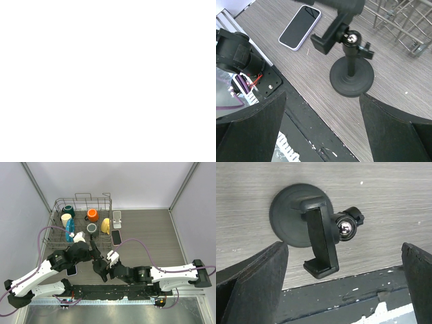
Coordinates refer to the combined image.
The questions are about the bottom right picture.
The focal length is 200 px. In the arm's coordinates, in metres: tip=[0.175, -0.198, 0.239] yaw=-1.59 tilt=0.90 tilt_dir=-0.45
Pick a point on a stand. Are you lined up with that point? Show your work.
Stand: at (300, 220)
Going straight down, the gripper lands at: (326, 241)
Offset right in the image ≈ 0.020 m (measured in the arm's xy plane; from this camera angle, the point appears left of the landing spot)
Offset up in the image ≈ 0.006 m
Image right, in the arm's axes = (cos(yaw), sin(yaw)) = (cos(-1.59), sin(-1.59)) = (-0.019, -1.000)
Image up, in the arm's axes = (-sin(yaw), cos(yaw)) = (1.000, -0.019)
Move = offset right × image right + offset up × image up = 0.020 × (-0.019, -1.000) + 0.006 × (1.000, -0.019) = (0.006, -0.020) m
New position = tip + move = (0.175, -0.198) + (0.006, -0.020) = (0.181, -0.218) m
Distance to move = √(0.006² + (-0.020)²) = 0.021 m
Lined up (within 0.02 m)? 0.021 ≥ 0.02, so no
